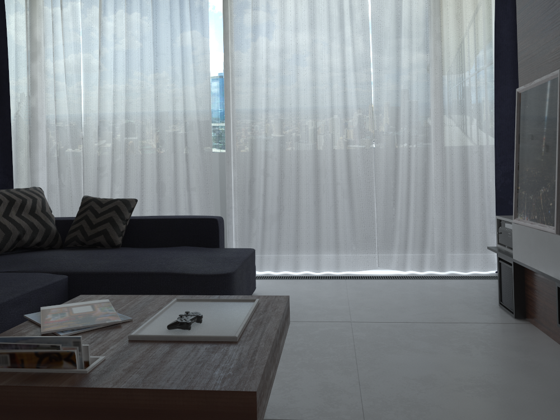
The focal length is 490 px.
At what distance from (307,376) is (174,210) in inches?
94.6

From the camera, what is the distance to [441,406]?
5.59ft

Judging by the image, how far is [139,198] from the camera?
4.10 m

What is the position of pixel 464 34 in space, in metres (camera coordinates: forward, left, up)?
(3.70, -1.42, 1.35)

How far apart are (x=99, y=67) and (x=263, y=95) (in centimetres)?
138

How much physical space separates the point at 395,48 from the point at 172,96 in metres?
1.82

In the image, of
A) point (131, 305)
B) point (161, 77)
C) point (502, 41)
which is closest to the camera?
point (131, 305)

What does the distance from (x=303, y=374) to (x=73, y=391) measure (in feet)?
3.55

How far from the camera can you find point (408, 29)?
373 cm

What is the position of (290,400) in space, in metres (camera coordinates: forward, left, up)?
(1.77, -0.03, -0.66)

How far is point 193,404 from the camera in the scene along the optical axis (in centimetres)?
106

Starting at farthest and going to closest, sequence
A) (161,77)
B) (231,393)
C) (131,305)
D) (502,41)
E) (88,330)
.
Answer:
1. (161,77)
2. (502,41)
3. (131,305)
4. (88,330)
5. (231,393)

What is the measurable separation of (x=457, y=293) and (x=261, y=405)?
2.42 meters

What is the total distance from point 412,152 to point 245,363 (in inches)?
115

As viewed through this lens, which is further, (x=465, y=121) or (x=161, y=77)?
(x=161, y=77)

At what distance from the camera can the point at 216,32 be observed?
4.04m

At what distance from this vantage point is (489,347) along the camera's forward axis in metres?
2.24

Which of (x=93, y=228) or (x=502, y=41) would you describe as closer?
(x=93, y=228)

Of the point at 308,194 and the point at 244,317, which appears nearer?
the point at 244,317

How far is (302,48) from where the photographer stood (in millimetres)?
3852

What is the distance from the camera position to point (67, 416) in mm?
1092

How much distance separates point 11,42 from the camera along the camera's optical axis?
413 centimetres

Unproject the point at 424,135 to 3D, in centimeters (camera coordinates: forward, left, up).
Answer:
(374, -111, 57)
